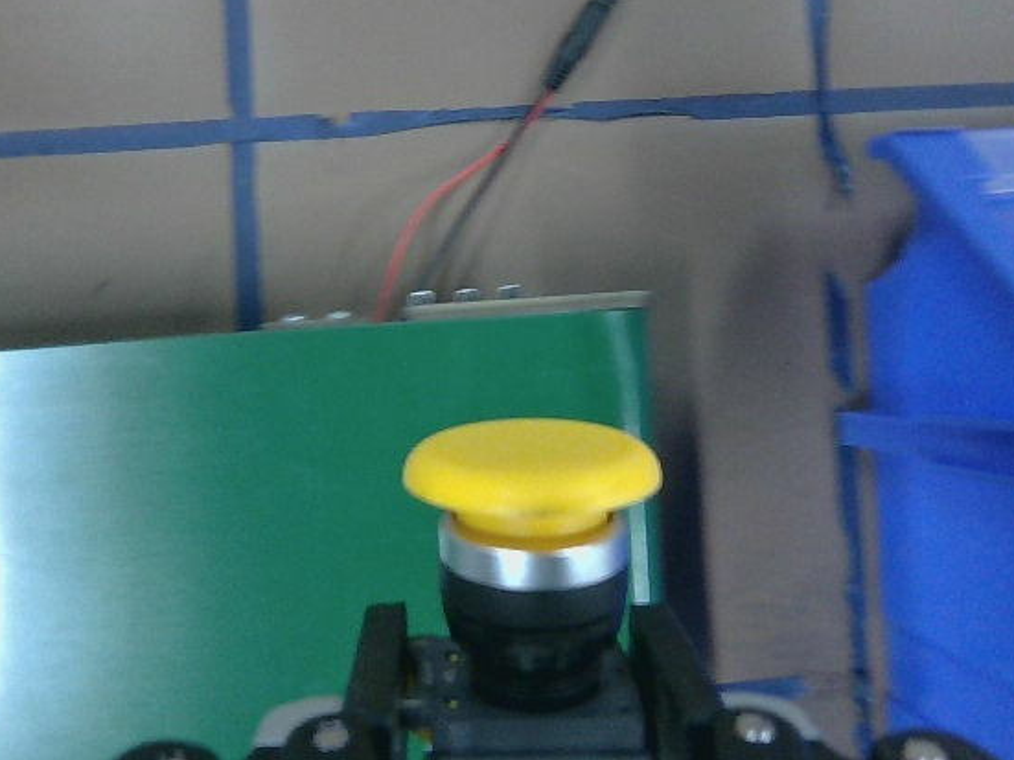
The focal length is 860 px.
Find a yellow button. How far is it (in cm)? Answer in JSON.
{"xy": [514, 477], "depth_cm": 13.8}
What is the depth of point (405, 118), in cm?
34.0
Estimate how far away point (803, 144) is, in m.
0.352
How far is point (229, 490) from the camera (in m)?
0.265
